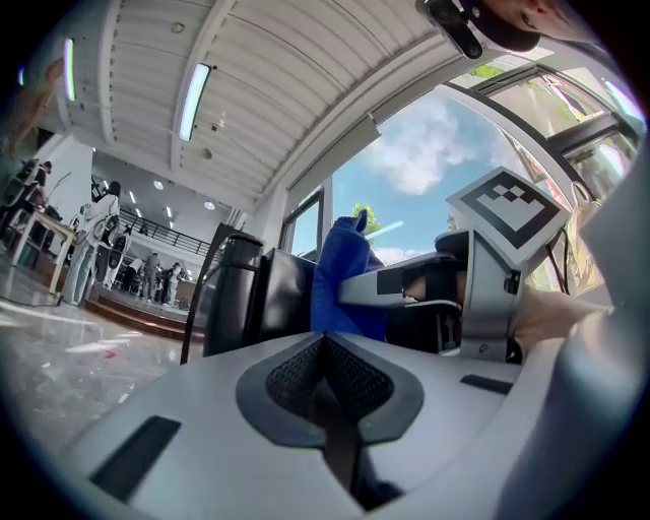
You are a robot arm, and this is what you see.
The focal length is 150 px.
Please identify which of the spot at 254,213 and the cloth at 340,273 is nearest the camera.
The cloth at 340,273.
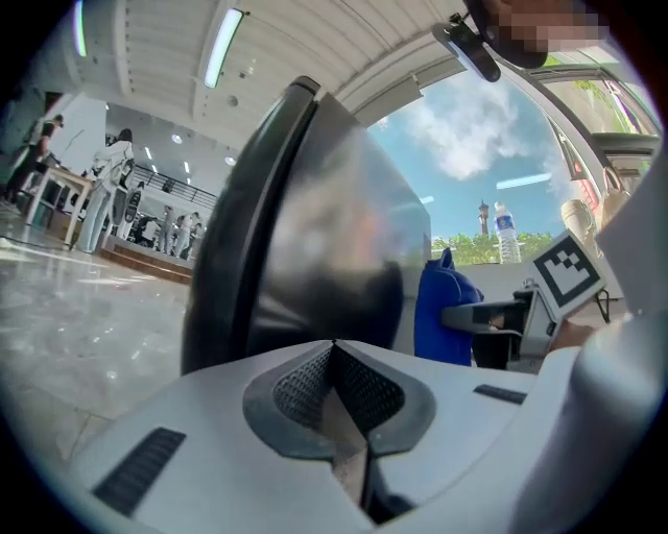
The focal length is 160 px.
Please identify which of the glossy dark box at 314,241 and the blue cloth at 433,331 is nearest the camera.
The glossy dark box.
